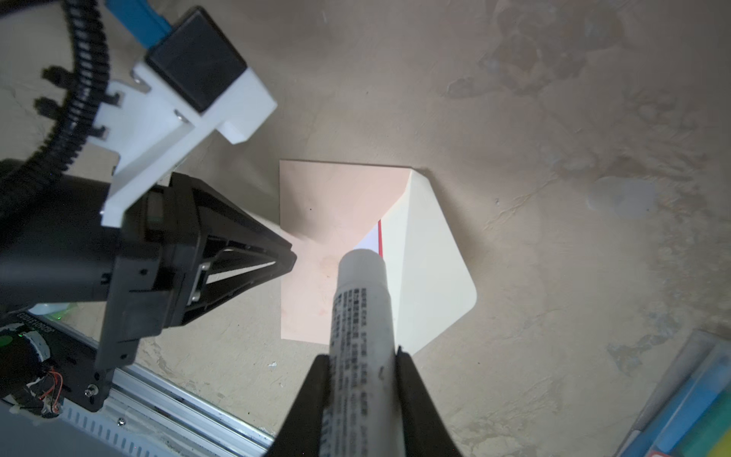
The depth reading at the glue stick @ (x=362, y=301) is 9.7 centimeters.
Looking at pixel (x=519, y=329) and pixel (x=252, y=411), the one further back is pixel (x=252, y=411).
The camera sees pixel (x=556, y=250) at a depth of 20.4 centimeters.
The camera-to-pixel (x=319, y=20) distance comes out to 19.4 centimeters.
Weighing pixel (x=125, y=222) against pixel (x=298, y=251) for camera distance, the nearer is pixel (x=125, y=222).
